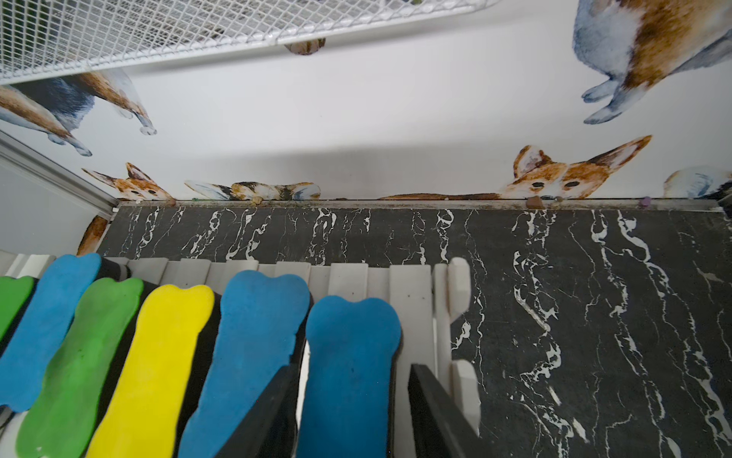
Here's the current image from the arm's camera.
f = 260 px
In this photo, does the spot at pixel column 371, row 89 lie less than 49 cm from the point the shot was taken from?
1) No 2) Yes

2)

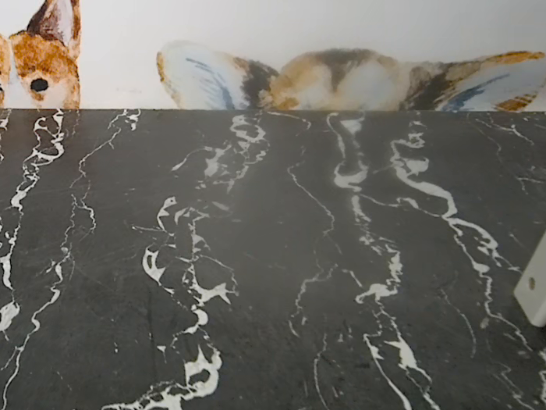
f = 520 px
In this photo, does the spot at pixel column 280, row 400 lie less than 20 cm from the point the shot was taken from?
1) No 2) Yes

1)

